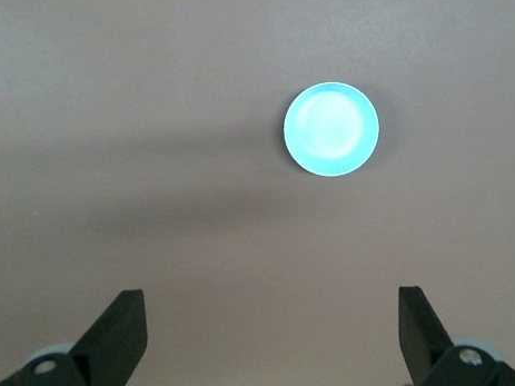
- pointing at the blue bowl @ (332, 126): required horizontal and vertical move
Answer in a sentence.
- Move 2.2 in right and 1.1 in up.
- Given the gripper's current pointing direction, how far ahead of the fingertips is the blue bowl? Answer in a sentence.
- The blue bowl is 16.7 in ahead.
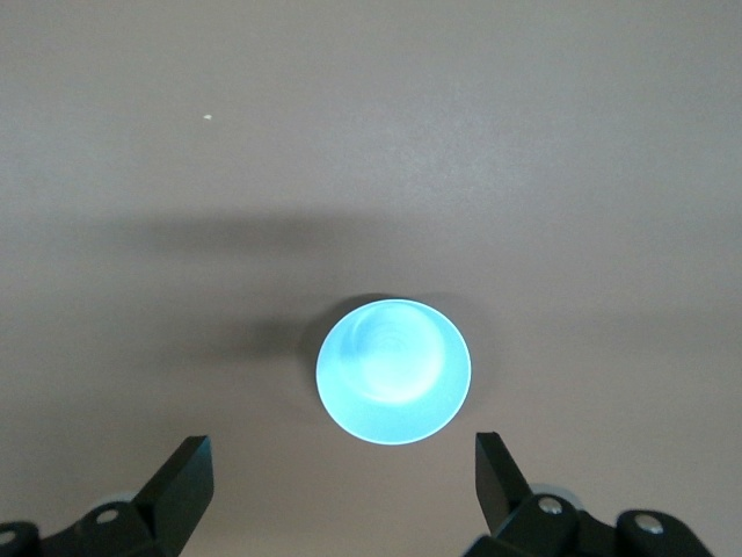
- Given the gripper's current pointing direction, how far ahead of the fingertips is the blue bowl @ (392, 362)? Answer in a sentence.
- The blue bowl is 8.8 in ahead.
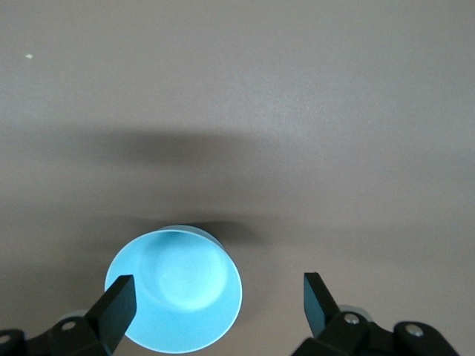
- Given the gripper's current pointing direction, how far ahead of the fingertips is the blue bowl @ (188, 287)? Answer in a sentence.
- The blue bowl is 5.1 in ahead.
